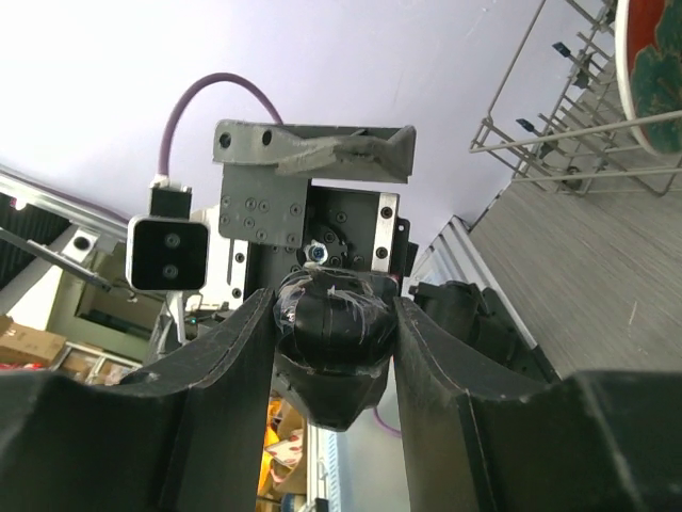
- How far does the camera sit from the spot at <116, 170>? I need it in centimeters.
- 69.4cm.
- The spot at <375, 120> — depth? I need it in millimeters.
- Approximately 675mm.
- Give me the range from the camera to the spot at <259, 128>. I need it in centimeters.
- It's about 19.6cm away.
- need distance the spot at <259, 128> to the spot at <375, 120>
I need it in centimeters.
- Looks like 51.3cm.
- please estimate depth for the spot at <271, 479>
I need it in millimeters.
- 2438mm, roughly.
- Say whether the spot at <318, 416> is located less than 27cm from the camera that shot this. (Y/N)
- Y.
